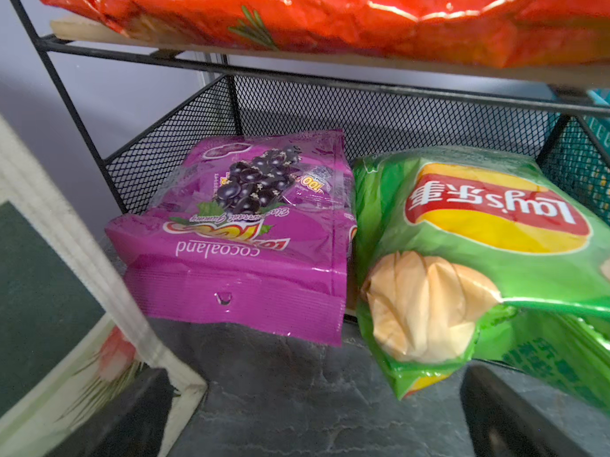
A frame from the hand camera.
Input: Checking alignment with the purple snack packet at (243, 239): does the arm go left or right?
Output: Left.
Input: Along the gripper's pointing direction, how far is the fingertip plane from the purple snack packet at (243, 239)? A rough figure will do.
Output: 3 inches.
